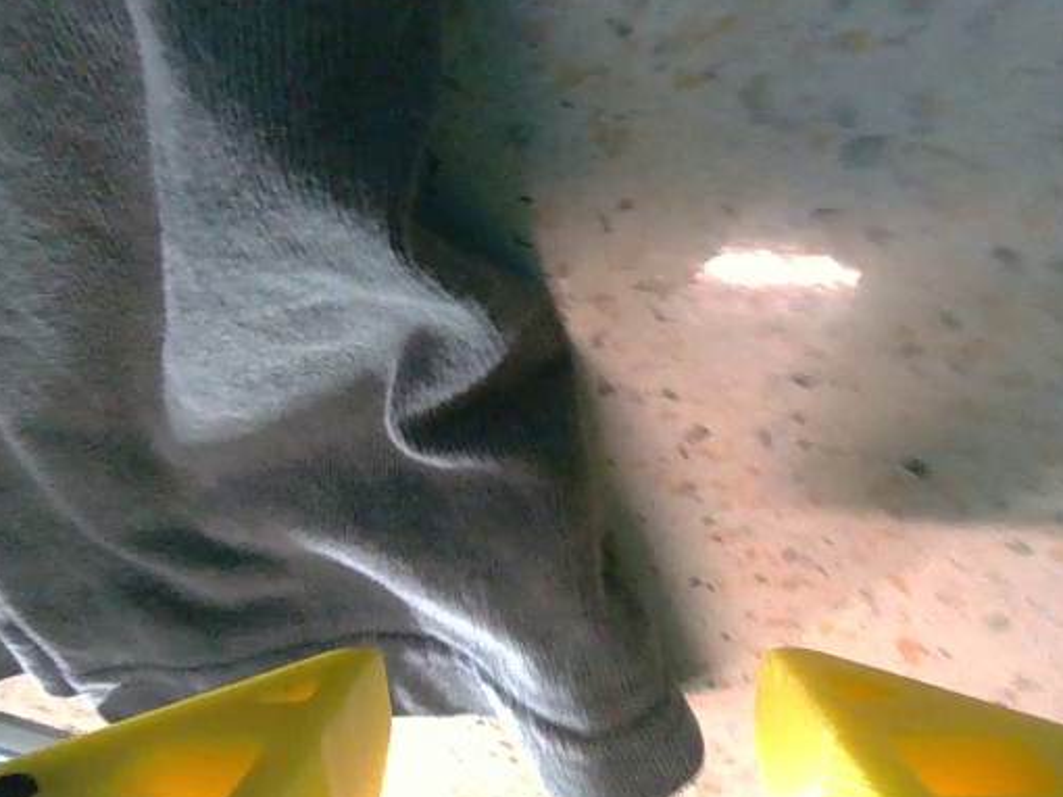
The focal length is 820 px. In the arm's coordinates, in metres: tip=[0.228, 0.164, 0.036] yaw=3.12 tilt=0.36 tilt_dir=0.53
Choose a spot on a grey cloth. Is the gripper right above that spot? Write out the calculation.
Grey cloth: at (228, 426)
Spot straight below the gripper: (608, 574)
Error right in the image ≈ -0.054 m
Error up in the image ≈ 0.013 m
Image right, in the arm's axes = (cos(yaw), sin(yaw)) = (cos(3.12), sin(3.12)) = (-1.000, 0.022)
Image up, in the arm's axes = (-sin(yaw), cos(yaw)) = (-0.022, -1.000)
Move = error right × image right + error up × image up = -0.054 × (-1.000, 0.022) + 0.013 × (-0.022, -1.000) = (0.054, -0.014) m
New position = tip + move = (0.228, 0.164) + (0.054, -0.014) = (0.282, 0.150) m
Length of the move = √(0.054² + (-0.014)²) = 0.056 m
Lined up (within 0.02 m)? 0.056 ≥ 0.02, so no
